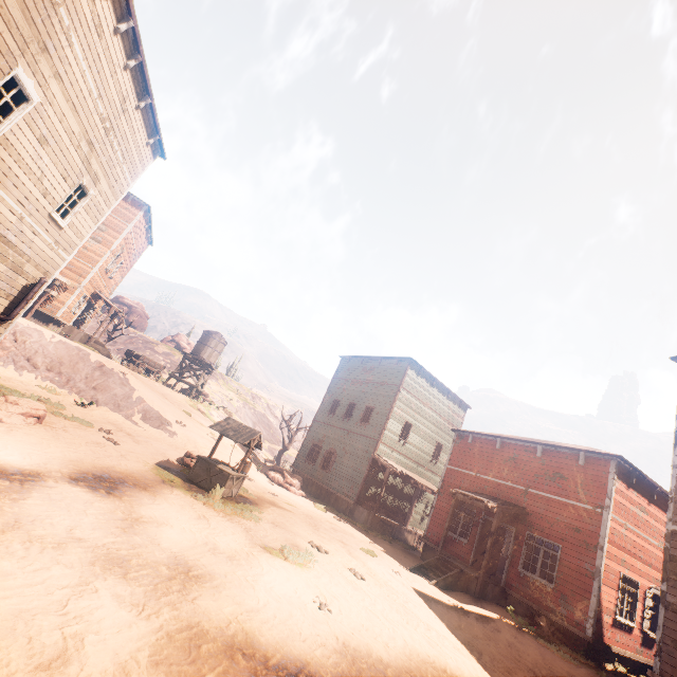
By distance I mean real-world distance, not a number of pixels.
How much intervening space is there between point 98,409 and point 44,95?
503 inches

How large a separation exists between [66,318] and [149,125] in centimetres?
1741

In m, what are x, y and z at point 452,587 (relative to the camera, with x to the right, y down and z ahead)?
(4.35, 9.53, 12.95)

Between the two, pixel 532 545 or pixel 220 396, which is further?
pixel 220 396

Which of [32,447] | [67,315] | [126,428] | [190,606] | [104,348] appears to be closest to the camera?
[190,606]

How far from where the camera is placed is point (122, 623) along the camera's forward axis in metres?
3.68

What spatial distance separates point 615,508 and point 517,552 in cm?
413

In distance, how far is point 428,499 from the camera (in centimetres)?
2494

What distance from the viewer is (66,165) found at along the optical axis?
10.6 m

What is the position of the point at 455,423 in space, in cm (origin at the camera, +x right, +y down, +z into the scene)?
(933, 680, 2703)

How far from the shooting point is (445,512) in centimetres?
1784

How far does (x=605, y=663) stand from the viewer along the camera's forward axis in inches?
447

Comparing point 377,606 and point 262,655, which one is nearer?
point 262,655

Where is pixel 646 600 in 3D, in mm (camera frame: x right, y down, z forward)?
(11686, 9922, 12828)

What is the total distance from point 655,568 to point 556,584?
4651 mm

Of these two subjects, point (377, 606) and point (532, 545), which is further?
point (532, 545)

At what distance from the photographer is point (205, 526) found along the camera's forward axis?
7.83 m

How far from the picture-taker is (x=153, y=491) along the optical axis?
8.64 meters

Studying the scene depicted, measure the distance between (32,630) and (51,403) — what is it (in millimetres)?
12668

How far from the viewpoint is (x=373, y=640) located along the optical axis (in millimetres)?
5969

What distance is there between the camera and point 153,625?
150 inches

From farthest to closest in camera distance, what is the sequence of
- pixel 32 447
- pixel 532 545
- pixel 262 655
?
pixel 532 545 > pixel 32 447 > pixel 262 655

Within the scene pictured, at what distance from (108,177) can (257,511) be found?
524 inches
